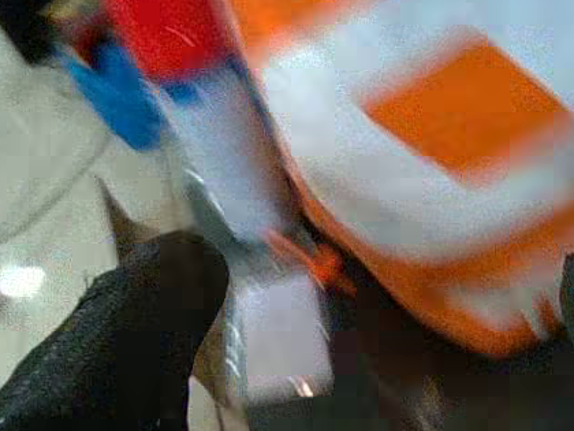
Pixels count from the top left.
How far back from the lens is the spot at (330, 371)?
(1) 35.4 centimetres (2) 50.4 centimetres
1
How far back from the lens is the spot at (470, 155)?
(1) 40.9 centimetres (2) 11.8 centimetres (3) 21.9 centimetres
3
How far back from the lens is the spot at (343, 134)?
(1) 13.6 centimetres (2) 23.0 centimetres
2
